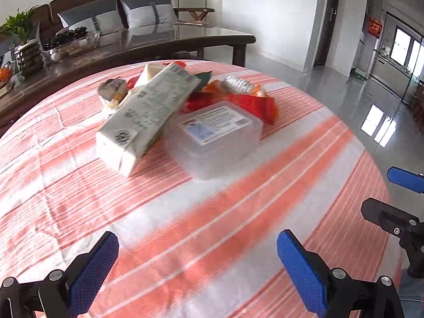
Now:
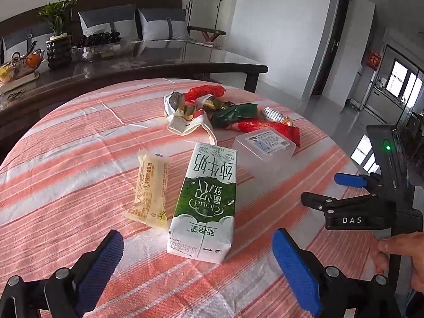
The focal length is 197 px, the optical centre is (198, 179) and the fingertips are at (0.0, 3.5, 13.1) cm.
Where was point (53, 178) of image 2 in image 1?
out of view
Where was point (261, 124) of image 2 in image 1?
[216, 99]
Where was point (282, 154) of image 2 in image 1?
[238, 139]
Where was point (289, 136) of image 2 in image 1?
[256, 110]
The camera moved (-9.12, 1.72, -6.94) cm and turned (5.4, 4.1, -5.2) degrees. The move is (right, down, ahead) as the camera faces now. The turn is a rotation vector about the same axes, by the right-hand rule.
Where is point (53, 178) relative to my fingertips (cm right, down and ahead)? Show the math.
Match in image 1: out of view, so can't triangulate
Depth by eye ≈ 19.7 cm
Right of the camera ≈ -18.1 cm
Down from the camera ≈ -0.1 cm
Offset = (right, down, depth) − fingertips = (-18.1, -0.1, 19.7) − (0.0, 3.5, 13.1) = (-18.1, -3.6, 6.6) cm
Between the fingers? no
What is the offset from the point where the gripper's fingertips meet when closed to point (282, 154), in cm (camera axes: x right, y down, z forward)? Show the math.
Match in image 1: (238, 139)
Lens distortion: too large to triangulate
Depth by eye ≈ 25.7 cm
Right of the camera ≈ 11.8 cm
Down from the camera ≈ -3.6 cm
Offset = (right, down, depth) − fingertips = (11.8, -3.6, 25.7) − (0.0, 3.5, 13.1) = (11.8, -7.1, 12.6) cm
Between the fingers? no
